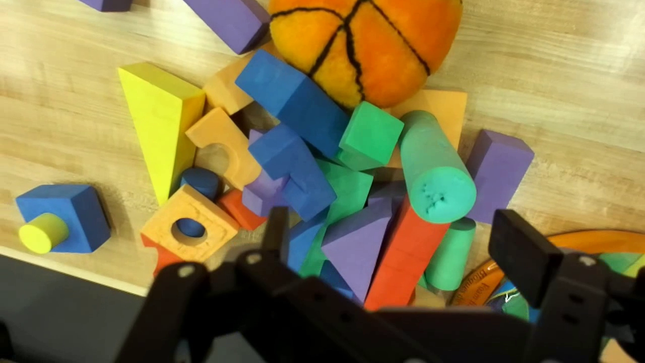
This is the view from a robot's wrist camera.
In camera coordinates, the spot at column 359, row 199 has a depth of 34.2 cm.
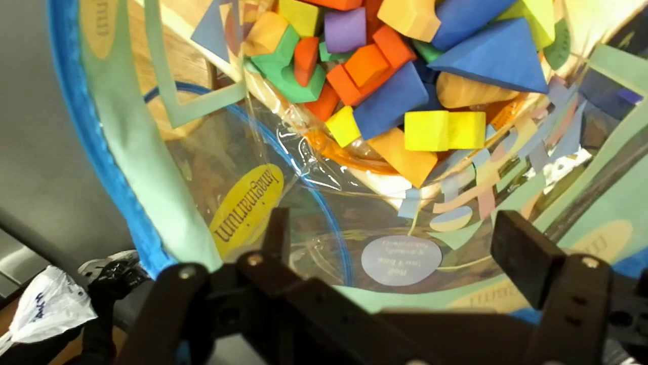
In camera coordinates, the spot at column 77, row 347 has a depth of 160.9 cm.
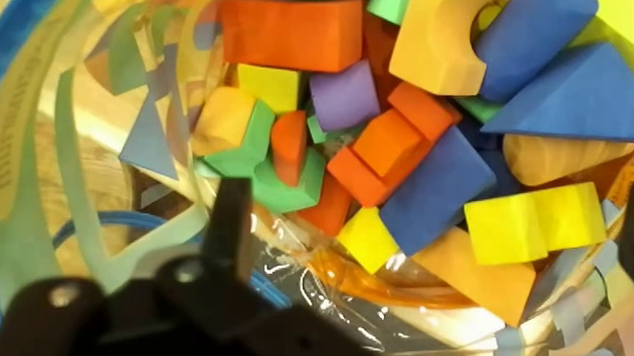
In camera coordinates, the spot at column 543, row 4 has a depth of 34.3 cm.
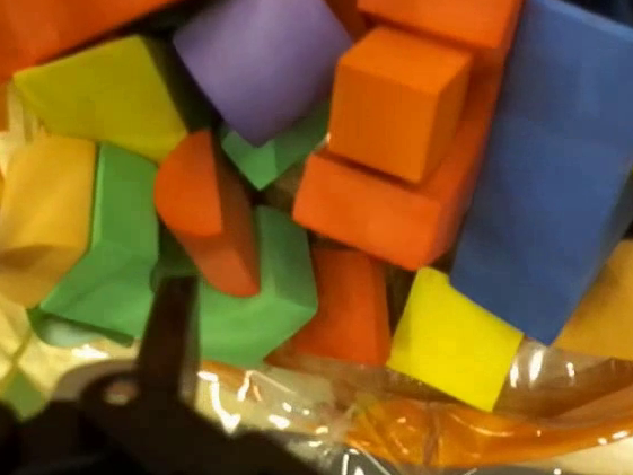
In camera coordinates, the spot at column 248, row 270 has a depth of 23.9 cm.
